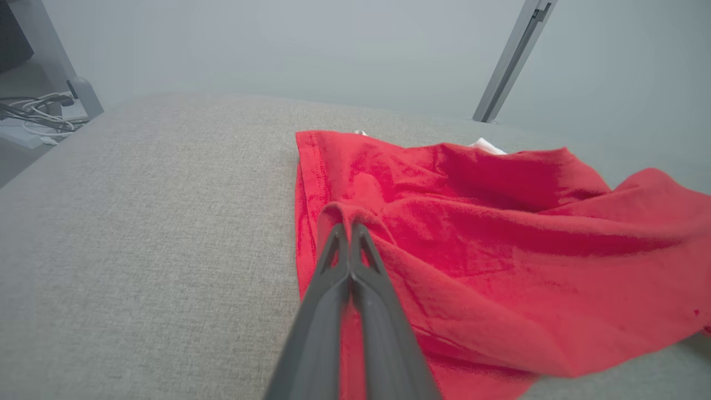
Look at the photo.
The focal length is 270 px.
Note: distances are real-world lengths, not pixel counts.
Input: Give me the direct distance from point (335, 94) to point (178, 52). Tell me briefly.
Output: Approximately 352 mm.
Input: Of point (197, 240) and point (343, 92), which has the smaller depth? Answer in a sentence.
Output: I'd say point (197, 240).
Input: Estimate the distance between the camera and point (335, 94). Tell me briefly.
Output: 648 mm from the camera.
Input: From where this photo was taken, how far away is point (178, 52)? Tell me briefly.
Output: 576 mm from the camera.
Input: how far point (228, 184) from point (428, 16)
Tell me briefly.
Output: 548 mm
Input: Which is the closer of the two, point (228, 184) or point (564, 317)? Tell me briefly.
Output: Point (564, 317), it seems.
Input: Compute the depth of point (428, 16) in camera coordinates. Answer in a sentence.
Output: Its depth is about 538 mm.
